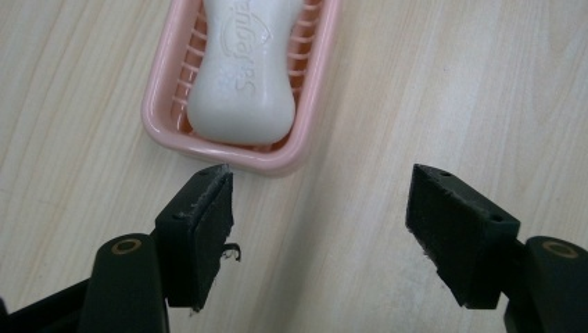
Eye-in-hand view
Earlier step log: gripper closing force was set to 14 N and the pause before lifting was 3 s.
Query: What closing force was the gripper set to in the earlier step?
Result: 14 N
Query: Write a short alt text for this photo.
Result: A black two-fingered gripper is open near a white bar of soap in a pink dish on a light wood-grain surface.
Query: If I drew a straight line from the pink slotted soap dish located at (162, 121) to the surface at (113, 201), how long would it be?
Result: roughly 0.065 m
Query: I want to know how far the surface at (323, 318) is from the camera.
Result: 0.167 m, roughly.
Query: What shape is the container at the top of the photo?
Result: It looks like a rectangle with rounded corners.
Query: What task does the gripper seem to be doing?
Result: Probably picking up or placing something
